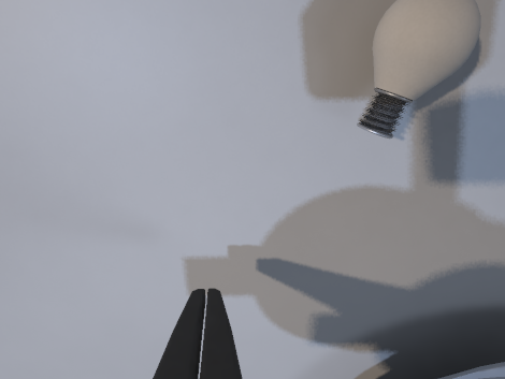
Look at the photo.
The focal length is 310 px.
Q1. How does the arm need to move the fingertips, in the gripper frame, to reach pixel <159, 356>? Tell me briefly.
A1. Go 0.031 meters to the left, 0.073 meters down and 0.030 meters forward.

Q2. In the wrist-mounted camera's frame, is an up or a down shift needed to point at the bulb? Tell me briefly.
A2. Needs to go up.

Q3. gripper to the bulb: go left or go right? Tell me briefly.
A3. Hmm, right.

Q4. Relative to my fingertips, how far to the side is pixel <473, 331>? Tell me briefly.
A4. Approximately 0.134 meters to the right.

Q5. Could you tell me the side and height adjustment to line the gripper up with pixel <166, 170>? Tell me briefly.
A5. 0.016 meters to the left and 0.034 meters up should do it.

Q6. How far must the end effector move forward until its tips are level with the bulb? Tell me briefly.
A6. Roughly 0.005 meters ahead of the tips.

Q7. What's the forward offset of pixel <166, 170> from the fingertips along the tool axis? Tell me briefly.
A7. Estimated 0.029 meters.

